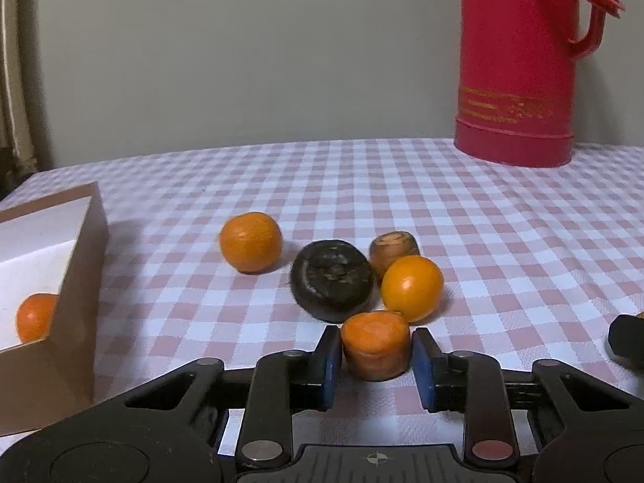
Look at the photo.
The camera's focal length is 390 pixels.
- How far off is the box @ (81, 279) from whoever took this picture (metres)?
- approx. 0.171 metres
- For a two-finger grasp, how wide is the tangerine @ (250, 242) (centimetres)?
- approx. 3.9 centimetres
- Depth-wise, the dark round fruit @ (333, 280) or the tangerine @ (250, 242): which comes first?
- the dark round fruit
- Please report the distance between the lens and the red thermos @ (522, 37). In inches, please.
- approx. 13.8 inches
